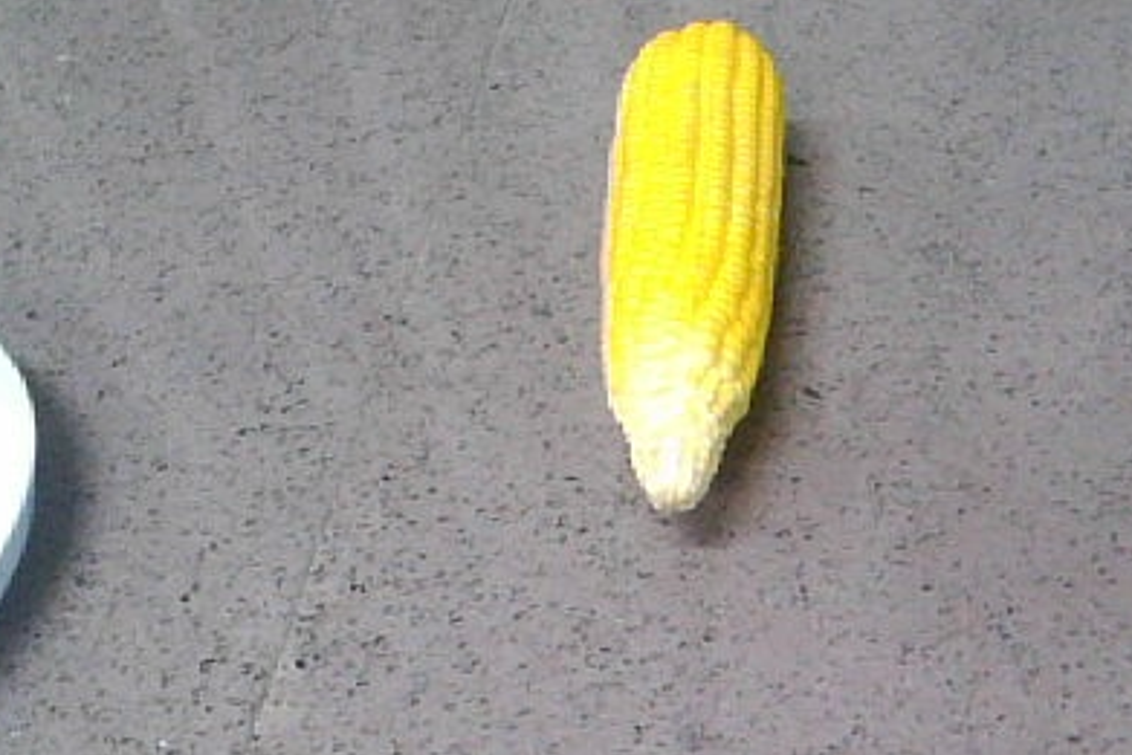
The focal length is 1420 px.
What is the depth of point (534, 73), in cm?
50.4
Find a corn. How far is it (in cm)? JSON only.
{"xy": [696, 163], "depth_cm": 39.2}
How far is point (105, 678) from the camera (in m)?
0.337
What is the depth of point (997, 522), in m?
0.363
